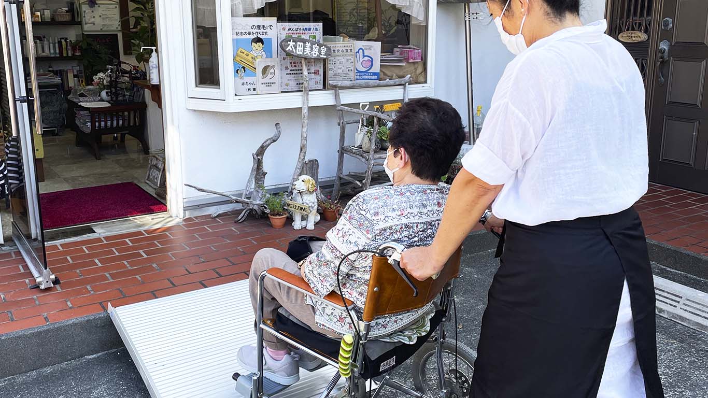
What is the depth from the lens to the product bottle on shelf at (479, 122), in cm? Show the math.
Edges: (481, 104), (476, 139)
True size across the line of sight: about 33.4 cm
Size in pixels = sqrt((481 - 476)^2 + (139 - 104)^2) = 35 px
Focal length: about 650 px
Distance = focal length * true size / size in pixels = 650 * 33.4 / 35 = 620.3 cm
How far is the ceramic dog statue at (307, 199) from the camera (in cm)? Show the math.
Edges: (304, 174), (308, 230)
True size across the line of sight: about 40.5 cm
Size in pixels = sqrt((308 - 304)^2 + (230 - 174)^2) = 56 px
Distance = focal length * true size / size in pixels = 650 * 40.5 / 56 = 470.1 cm
